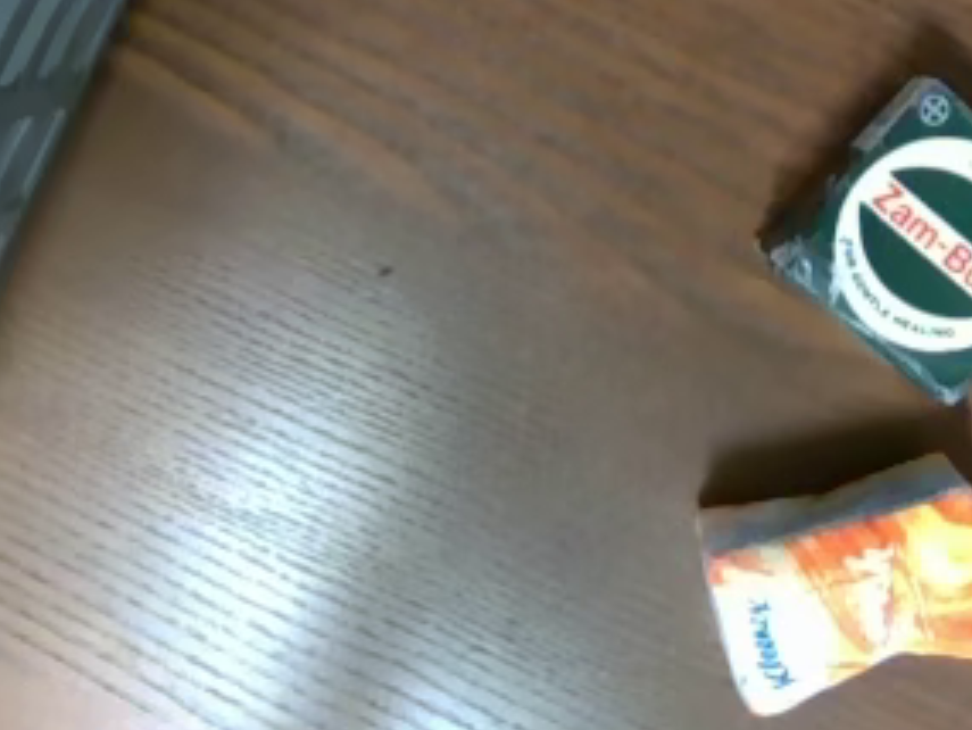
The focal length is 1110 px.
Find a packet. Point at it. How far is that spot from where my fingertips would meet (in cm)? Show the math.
Where the fingertips would meet: at (453, 609), depth ~ 9.5 cm
Packet: at (847, 571), depth ~ 28.9 cm
Forward = object depth - fingertip depth = 28.9 - 9.5 = 19.4 cm
Right of the fingertips ~ 10.1 cm
Down from the fingertips ~ 5.9 cm
Distance = sqrt(forward**2 + right**2 + down**2) = sqrt(19.4**2 + 10.1**2 + 5.9**2) = 22.7 cm
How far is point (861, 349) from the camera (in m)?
0.316
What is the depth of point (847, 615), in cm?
29.0
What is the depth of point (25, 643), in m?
0.344
